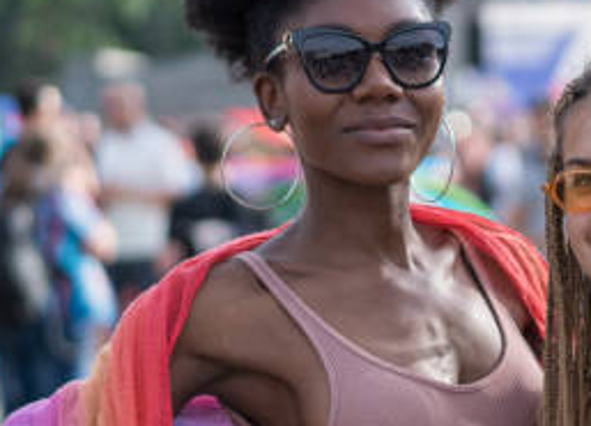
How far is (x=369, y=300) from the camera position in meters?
2.19

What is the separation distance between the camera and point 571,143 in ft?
6.82

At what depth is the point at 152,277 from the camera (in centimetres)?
959

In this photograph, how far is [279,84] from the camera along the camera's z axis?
2.28m

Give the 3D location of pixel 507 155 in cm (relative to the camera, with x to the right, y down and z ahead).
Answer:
(191, -53, 1290)

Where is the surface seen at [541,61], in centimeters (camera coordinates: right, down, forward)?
(398, -247, 2304)

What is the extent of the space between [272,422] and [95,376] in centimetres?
27

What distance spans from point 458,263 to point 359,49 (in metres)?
0.45

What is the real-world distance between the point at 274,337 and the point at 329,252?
0.20 metres

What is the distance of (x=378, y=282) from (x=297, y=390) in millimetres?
239

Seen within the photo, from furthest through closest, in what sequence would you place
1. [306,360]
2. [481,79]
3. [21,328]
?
[481,79]
[21,328]
[306,360]

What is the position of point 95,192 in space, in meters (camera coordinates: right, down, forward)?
(-1.39, -0.14, 10.26)

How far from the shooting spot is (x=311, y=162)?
2242 millimetres

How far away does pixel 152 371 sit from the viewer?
6.76 feet

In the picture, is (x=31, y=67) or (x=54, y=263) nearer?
(x=54, y=263)

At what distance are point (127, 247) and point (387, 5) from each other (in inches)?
293

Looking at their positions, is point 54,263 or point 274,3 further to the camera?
point 54,263

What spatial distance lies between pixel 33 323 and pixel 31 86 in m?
1.81

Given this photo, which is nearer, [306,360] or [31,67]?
[306,360]

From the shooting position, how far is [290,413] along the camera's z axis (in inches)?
83.3

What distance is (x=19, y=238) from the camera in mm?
7044

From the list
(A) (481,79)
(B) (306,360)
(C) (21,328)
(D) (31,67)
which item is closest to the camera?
(B) (306,360)

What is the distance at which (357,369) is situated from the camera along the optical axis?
2.06 meters
